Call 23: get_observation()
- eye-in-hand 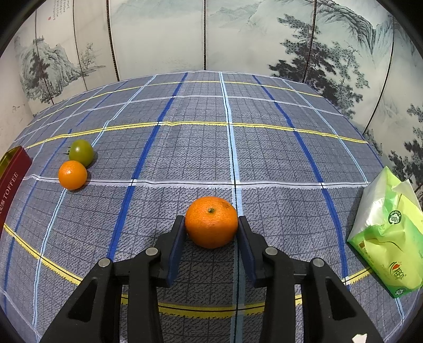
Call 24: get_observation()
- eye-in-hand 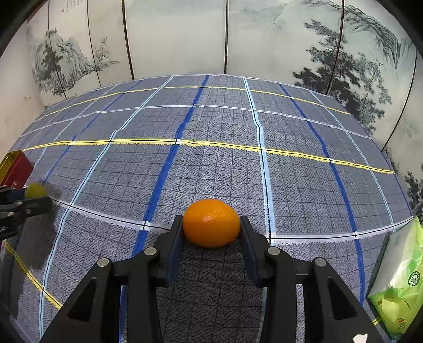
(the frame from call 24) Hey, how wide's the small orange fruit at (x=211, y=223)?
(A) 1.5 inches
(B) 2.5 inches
A
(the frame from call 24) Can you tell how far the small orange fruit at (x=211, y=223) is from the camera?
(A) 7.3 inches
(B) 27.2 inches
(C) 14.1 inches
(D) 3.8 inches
D
